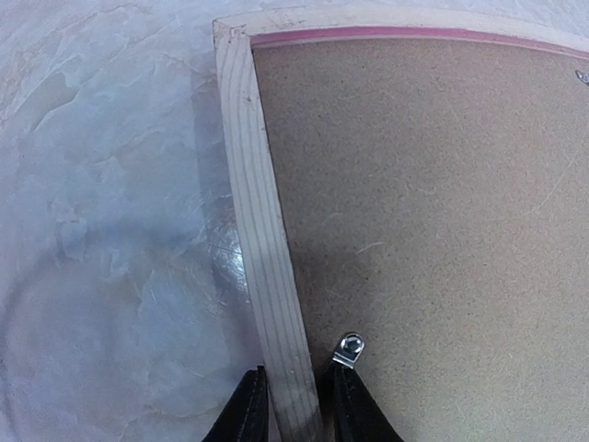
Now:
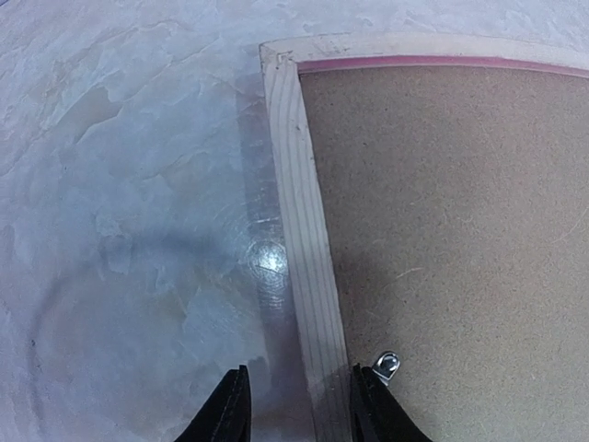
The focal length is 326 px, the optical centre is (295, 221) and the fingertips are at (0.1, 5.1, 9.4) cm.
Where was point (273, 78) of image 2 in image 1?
[225, 52]
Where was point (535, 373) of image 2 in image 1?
[512, 352]
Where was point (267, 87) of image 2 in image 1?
[219, 60]
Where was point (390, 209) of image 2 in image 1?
[347, 182]
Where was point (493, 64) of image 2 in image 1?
[456, 36]
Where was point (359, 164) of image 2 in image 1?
[313, 136]
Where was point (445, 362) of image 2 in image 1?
[414, 342]
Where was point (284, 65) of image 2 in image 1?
[237, 39]
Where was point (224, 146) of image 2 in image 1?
[177, 124]
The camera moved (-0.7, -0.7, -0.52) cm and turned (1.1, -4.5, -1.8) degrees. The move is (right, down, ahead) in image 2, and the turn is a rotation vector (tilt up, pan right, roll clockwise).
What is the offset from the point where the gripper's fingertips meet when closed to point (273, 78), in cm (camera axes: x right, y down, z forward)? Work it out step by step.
Match in image 1: (225, 52)
Lens distortion: too large to triangulate
Depth by eye ≈ 12.9 cm
Right of the camera ≈ -0.9 cm
Down from the camera ≈ -6.1 cm
Offset = (right, down, depth) − fingertips = (-0.9, -6.1, 12.9) − (0.1, 5.1, 9.4) = (-1.0, -11.2, 3.5) cm
Is that point where the fingertips would close? no
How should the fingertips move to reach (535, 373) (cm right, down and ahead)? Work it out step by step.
Match in image 1: (512, 352)
Lens distortion: too large to triangulate
Depth by eye ≈ 10.4 cm
Right of the camera ≈ 10.5 cm
Down from the camera ≈ 6.6 cm
Offset = (right, down, depth) − fingertips = (10.5, 6.6, 10.4) − (0.1, 5.1, 9.4) = (10.4, 1.5, 1.0) cm
Is that point where the fingertips would close? no
